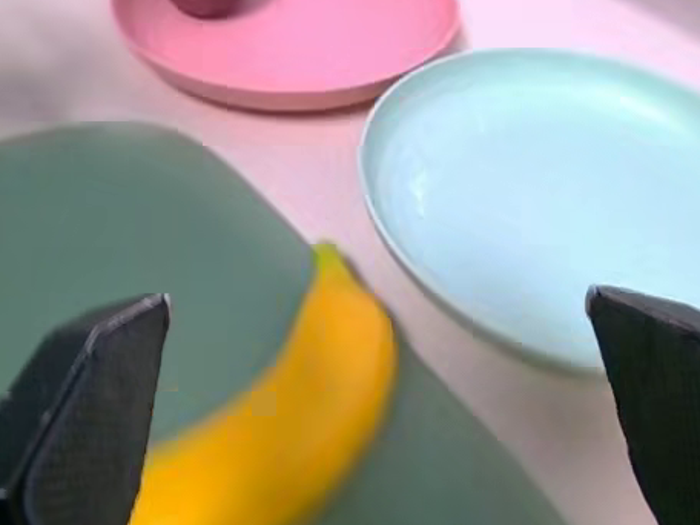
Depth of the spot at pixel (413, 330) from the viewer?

22.9 centimeters.

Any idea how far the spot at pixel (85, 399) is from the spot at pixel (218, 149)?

24.2 centimeters.

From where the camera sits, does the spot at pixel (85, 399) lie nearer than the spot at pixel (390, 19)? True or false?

True.

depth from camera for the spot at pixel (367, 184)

25.4 centimeters.

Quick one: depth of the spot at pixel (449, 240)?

25.5 centimeters.

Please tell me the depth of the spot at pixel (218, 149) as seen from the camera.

29.4 centimeters.

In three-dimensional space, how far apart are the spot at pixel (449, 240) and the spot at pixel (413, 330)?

4.7 centimeters.

